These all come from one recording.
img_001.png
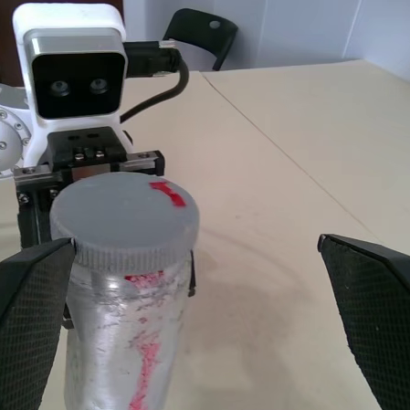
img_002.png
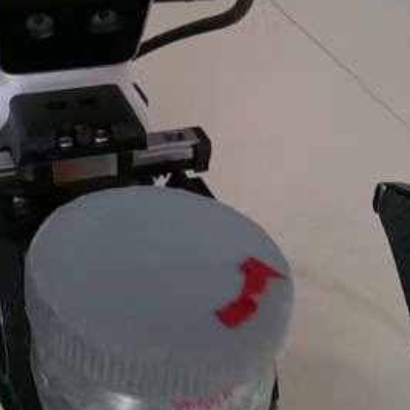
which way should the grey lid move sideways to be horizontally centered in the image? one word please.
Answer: Right.
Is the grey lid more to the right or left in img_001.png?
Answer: Left.
